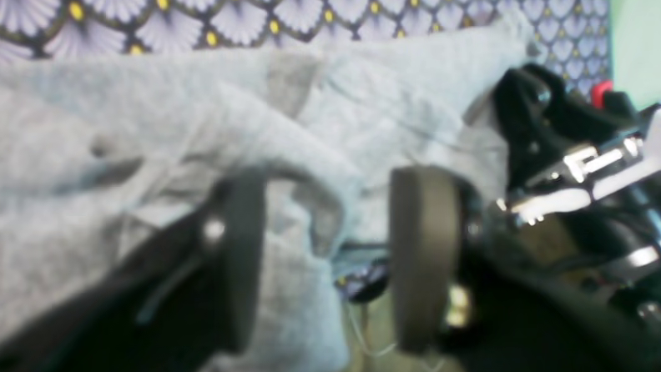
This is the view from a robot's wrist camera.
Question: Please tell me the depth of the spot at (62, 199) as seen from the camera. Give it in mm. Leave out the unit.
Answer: 159

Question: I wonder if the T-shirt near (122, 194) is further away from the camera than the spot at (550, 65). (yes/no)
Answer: No

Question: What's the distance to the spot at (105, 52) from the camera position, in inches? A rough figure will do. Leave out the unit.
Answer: 8

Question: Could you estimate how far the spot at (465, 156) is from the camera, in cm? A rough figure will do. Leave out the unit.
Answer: 32

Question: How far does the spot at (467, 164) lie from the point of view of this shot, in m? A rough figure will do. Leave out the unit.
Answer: 0.32

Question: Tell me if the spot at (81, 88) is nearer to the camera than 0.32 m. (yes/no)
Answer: Yes

